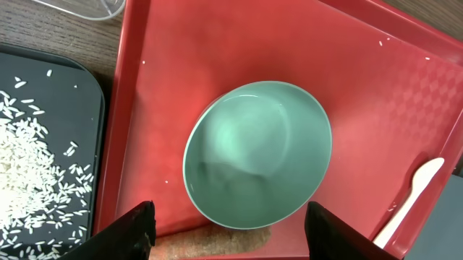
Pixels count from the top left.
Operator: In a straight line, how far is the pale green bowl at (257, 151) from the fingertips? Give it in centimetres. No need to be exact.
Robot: 13cm
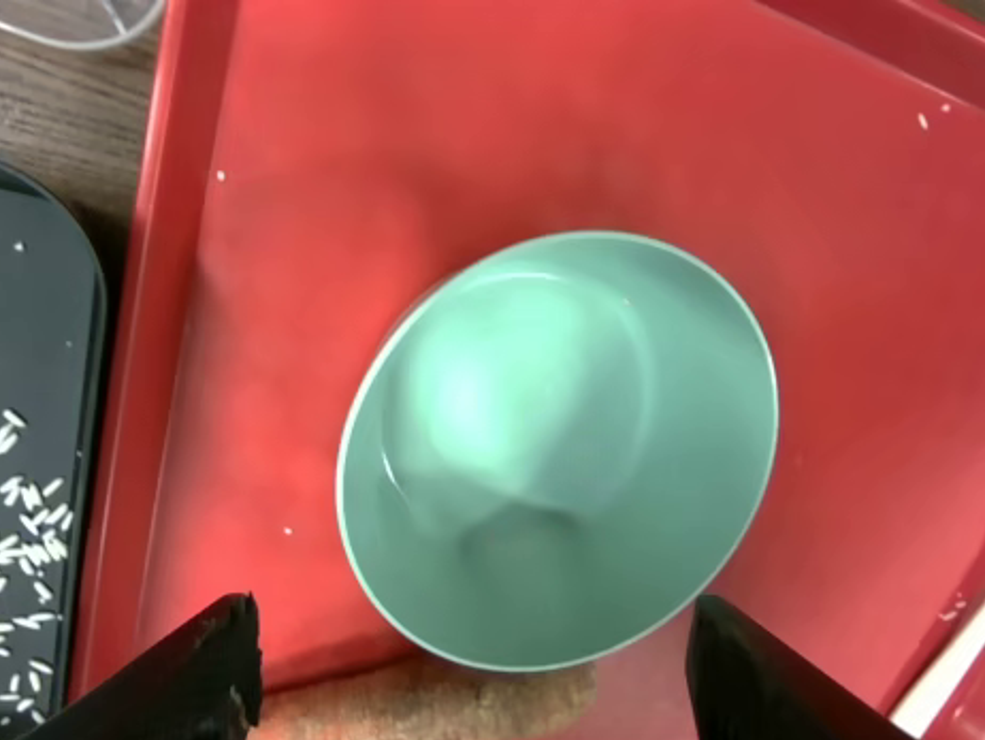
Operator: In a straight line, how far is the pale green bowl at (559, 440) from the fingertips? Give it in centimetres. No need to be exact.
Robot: 13cm
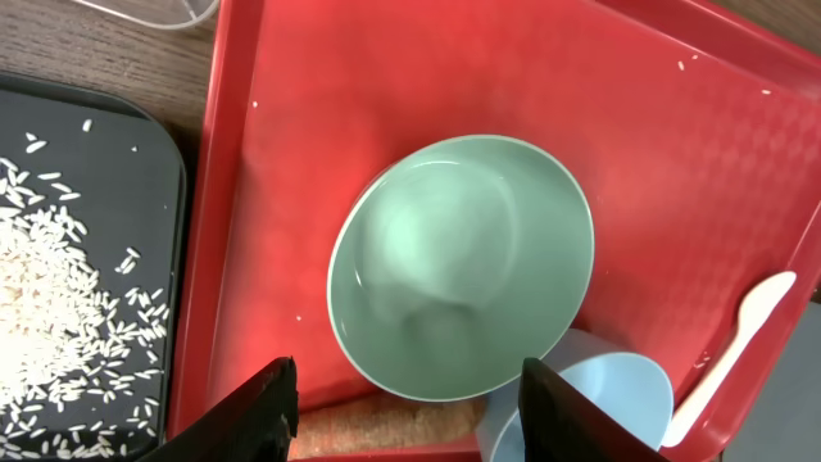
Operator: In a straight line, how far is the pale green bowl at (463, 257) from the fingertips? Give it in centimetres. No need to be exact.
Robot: 13cm
